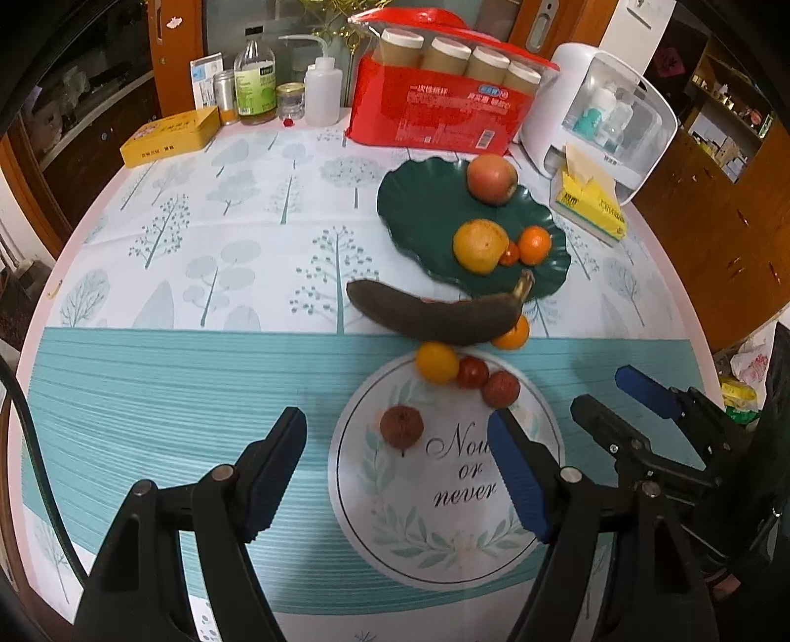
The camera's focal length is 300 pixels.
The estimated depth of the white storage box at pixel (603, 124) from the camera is 36.6 cm.
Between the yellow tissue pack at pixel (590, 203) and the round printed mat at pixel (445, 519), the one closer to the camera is the round printed mat.
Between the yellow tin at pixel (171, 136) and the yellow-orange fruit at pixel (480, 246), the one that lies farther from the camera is the yellow tin.
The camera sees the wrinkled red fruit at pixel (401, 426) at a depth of 20.3 cm.
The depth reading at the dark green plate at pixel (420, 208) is 34.2 cm.
